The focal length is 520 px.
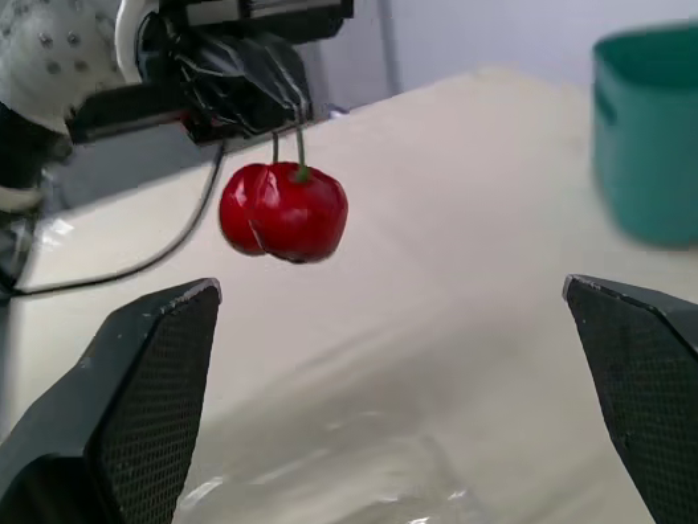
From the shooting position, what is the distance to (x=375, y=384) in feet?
1.264

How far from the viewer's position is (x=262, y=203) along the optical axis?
15.7 centimetres

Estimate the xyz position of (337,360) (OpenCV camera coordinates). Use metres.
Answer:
(-0.010, 0.077, 0.409)

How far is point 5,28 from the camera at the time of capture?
0.220 m

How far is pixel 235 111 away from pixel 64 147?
0.459 ft

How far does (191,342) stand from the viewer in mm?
83

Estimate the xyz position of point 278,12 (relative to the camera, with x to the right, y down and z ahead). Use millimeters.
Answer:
(-27, -95, 194)

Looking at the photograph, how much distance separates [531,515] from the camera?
295 mm

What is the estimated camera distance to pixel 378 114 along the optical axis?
0.786 meters

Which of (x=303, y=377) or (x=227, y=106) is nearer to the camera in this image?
(x=227, y=106)

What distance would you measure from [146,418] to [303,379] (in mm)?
339

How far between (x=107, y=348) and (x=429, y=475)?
290 millimetres

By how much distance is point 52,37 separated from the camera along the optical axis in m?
0.221

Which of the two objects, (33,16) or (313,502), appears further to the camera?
(313,502)

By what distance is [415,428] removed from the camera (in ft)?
1.149

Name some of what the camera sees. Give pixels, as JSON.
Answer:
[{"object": "stem", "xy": [301, 151]}]

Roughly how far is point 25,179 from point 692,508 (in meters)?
0.297

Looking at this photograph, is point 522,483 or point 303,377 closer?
point 522,483
